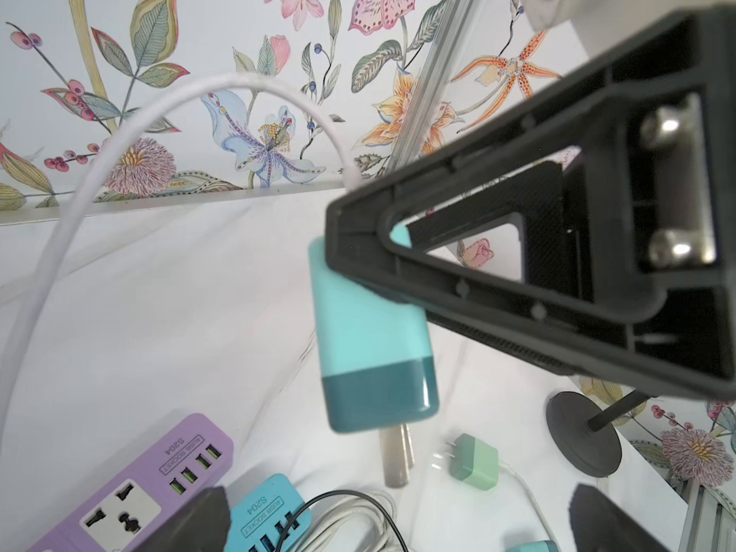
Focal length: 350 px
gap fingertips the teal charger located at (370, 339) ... 0.05 m.
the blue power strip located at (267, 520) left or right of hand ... Left.
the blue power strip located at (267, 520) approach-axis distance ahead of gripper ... 0.11 m.
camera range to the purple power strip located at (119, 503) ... 0.24 m.
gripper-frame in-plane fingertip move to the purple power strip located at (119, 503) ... Left by 0.19 m, down by 0.13 m.
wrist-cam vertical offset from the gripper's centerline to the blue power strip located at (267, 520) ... Down by 0.17 m.
